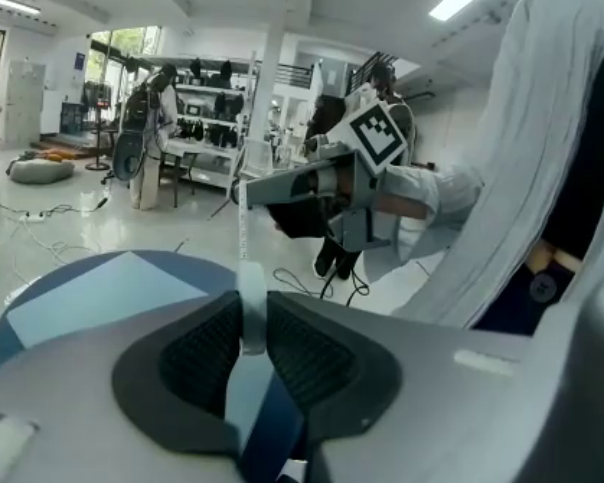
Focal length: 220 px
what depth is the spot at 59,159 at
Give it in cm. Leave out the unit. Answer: 147
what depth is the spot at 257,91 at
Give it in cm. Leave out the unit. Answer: 269
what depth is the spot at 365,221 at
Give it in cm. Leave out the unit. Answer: 25
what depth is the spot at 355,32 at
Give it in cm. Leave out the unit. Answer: 240
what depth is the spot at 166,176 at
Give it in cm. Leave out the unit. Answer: 255
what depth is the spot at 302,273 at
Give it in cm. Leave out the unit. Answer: 182
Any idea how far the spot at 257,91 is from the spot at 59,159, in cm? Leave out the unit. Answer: 294
